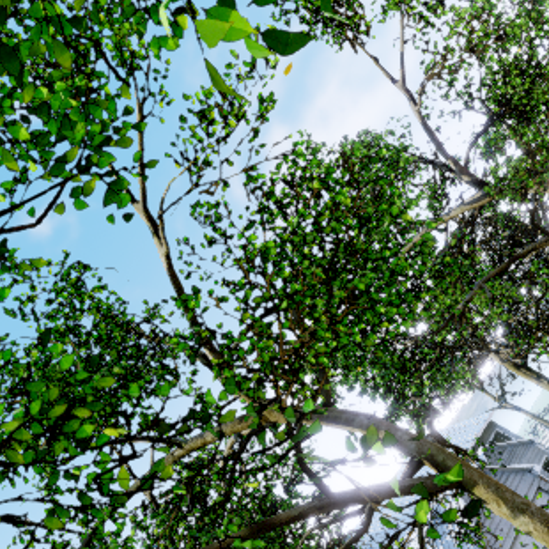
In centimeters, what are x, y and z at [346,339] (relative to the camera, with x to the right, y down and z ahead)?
(91, 90, 759)

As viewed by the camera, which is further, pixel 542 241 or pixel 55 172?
pixel 542 241

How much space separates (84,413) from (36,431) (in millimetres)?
398

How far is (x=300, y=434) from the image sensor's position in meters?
2.97

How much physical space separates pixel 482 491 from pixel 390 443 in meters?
7.08

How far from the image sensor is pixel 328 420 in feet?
33.5

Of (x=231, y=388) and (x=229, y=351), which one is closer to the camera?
(x=231, y=388)

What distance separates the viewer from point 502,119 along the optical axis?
18716mm

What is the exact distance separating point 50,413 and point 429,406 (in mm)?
14083

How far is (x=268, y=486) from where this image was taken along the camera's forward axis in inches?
699

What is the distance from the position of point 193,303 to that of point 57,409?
9.66 feet

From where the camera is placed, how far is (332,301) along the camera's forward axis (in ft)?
24.6

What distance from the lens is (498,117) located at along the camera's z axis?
18661 millimetres

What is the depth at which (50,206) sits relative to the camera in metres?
4.50

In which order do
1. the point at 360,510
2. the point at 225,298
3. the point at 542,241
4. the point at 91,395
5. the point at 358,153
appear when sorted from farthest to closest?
the point at 542,241 > the point at 360,510 > the point at 91,395 > the point at 358,153 > the point at 225,298

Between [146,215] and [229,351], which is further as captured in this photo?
[146,215]

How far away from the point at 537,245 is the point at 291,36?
57.3ft

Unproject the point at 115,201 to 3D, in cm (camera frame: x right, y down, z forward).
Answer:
(-106, -46, 370)

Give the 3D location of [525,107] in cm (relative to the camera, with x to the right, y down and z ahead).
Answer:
(753, -498, 1882)

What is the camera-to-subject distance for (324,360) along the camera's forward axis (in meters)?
7.42

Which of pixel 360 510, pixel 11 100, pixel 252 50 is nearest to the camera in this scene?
pixel 252 50

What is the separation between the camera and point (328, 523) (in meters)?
10.0

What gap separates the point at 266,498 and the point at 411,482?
373 inches
